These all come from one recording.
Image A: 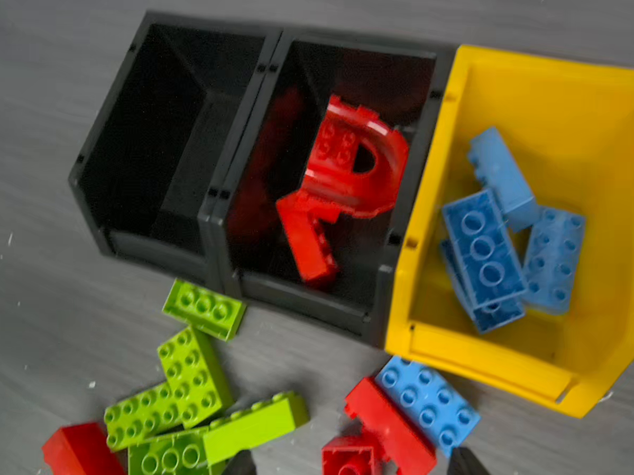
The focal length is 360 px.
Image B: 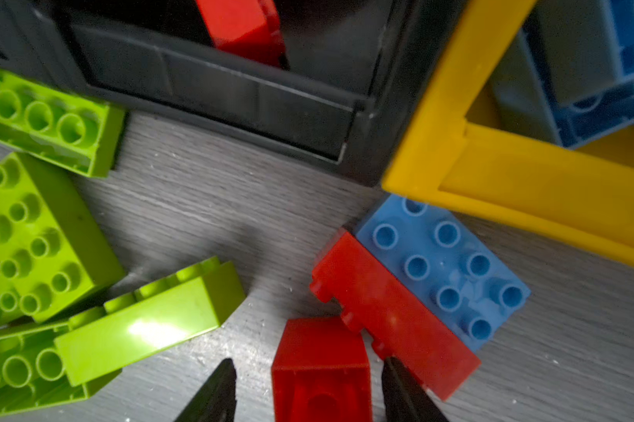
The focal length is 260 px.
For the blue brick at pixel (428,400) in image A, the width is 1.3 inches.
